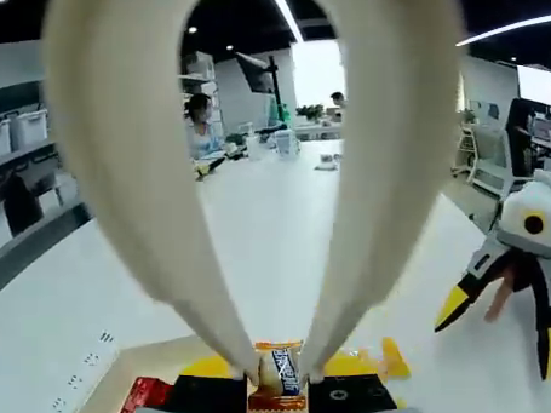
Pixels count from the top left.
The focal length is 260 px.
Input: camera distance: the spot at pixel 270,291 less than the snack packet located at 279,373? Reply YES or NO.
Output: NO
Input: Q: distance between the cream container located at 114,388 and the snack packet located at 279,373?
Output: Approx. 0.200 m
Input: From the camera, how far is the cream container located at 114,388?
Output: Approx. 0.162 m
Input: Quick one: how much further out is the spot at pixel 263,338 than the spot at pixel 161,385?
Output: Approx. 0.075 m
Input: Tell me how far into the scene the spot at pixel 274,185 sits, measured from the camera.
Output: Approx. 0.786 m
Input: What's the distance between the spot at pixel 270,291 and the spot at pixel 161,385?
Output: Approx. 0.187 m
